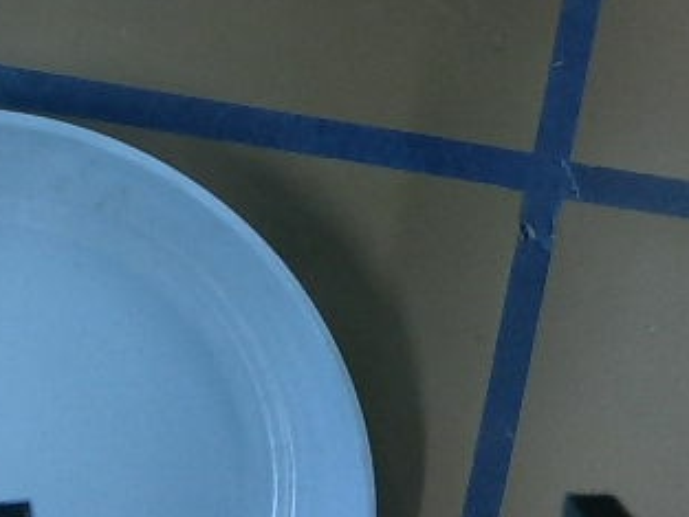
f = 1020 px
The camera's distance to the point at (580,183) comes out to 27.3 cm.
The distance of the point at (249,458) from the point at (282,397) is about 2.1 cm.
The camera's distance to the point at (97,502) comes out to 26.7 cm.
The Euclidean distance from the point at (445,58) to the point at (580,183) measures 4.8 cm.
